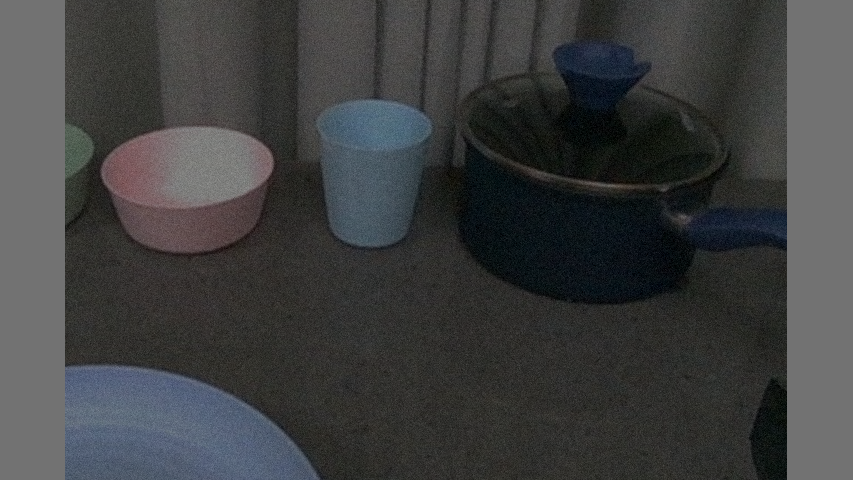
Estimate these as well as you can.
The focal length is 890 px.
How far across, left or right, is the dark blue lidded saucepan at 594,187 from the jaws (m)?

right by 0.151 m

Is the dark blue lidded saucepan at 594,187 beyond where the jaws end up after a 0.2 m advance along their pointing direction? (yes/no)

yes

